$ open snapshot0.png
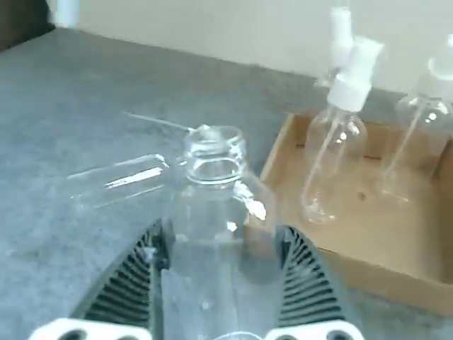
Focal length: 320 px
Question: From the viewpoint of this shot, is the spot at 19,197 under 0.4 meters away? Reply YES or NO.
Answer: YES

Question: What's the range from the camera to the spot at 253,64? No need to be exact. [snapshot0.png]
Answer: 0.49 meters

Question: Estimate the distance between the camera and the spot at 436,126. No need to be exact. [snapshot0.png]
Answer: 0.23 meters

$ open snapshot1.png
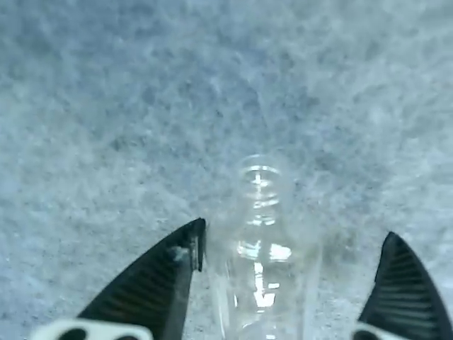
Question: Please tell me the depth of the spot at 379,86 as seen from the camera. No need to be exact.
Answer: 0.10 meters

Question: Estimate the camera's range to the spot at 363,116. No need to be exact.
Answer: 0.10 meters

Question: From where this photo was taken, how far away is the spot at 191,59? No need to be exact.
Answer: 0.10 meters

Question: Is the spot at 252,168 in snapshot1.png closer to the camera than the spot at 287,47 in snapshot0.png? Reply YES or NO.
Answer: YES

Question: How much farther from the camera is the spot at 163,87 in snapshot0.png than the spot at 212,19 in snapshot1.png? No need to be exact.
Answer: 0.36 meters

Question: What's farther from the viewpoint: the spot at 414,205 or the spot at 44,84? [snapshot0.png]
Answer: the spot at 44,84

